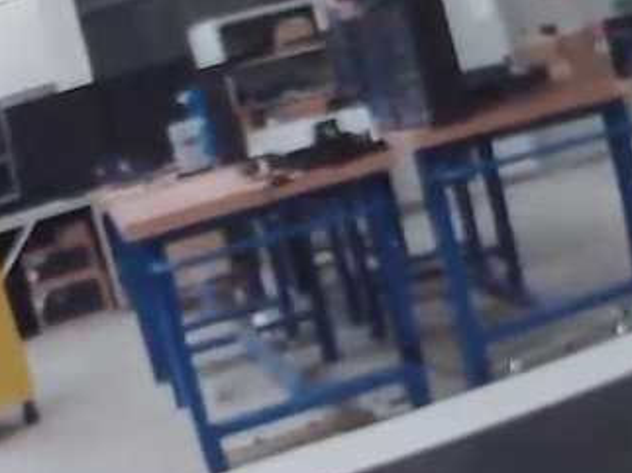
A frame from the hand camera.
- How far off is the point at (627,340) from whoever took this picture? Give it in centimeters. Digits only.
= 124.9
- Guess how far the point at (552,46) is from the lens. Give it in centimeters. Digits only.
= 341.9
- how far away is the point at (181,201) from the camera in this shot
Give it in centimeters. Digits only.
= 331.3
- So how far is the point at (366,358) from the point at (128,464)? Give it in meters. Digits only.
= 1.029
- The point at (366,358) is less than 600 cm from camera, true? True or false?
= True
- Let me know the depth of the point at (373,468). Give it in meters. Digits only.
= 1.053
